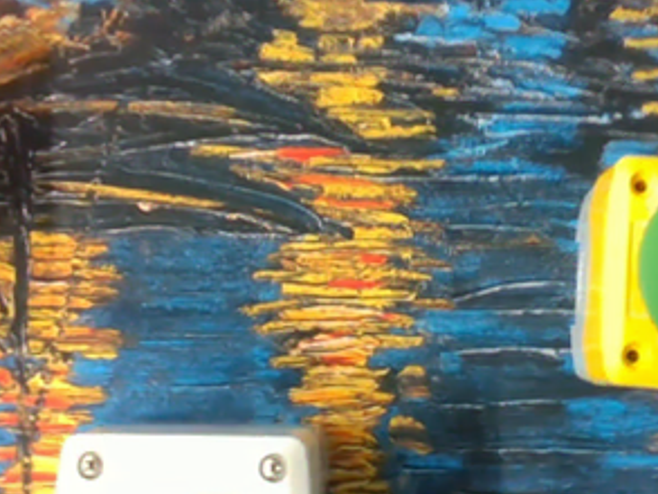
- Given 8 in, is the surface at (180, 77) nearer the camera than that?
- Nope
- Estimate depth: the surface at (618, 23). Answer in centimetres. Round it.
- Around 37 cm
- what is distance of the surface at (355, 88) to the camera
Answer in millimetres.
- Around 378 mm
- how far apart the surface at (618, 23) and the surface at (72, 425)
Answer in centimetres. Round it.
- Around 25 cm
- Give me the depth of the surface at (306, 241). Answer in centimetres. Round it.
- Around 37 cm
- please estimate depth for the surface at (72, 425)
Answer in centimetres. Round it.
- Around 37 cm
